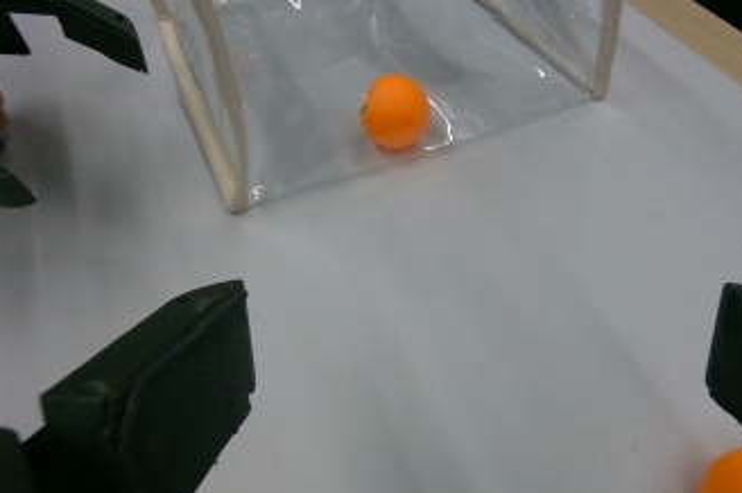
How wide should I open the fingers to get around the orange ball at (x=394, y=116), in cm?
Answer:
Around 4 centimeters
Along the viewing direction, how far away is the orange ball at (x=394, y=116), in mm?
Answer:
Around 262 millimeters
